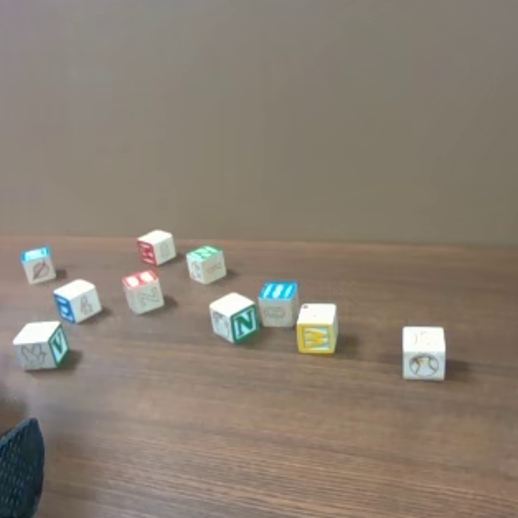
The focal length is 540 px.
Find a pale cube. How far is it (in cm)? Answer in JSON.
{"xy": [423, 339], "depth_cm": 39.8}
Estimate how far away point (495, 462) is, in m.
0.325
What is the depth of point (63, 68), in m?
0.652
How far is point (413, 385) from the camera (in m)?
0.398
